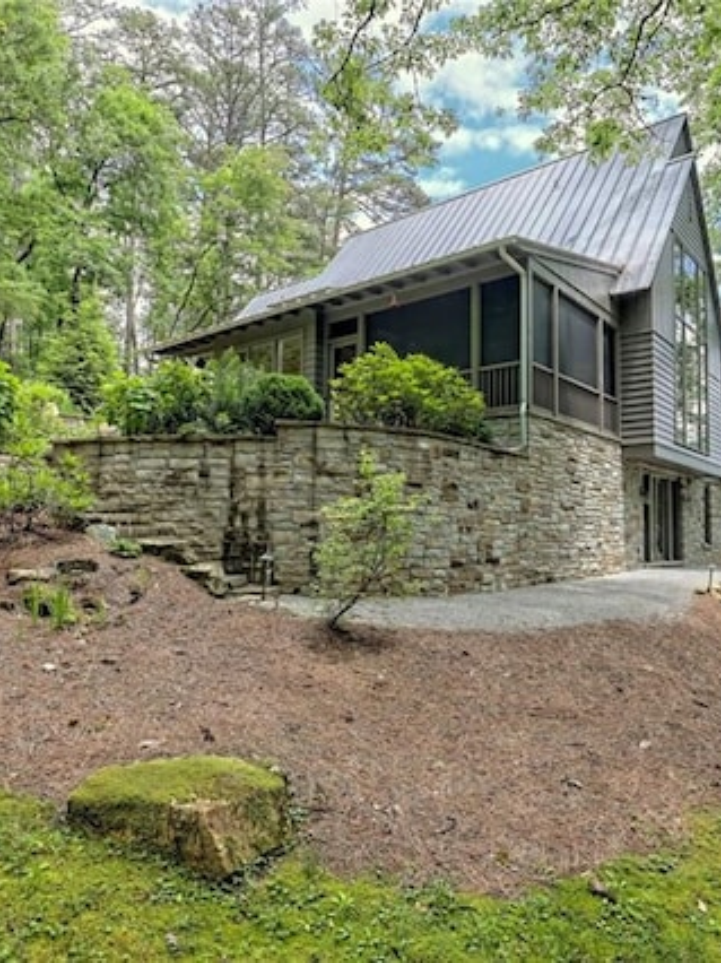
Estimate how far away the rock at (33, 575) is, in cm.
492.2
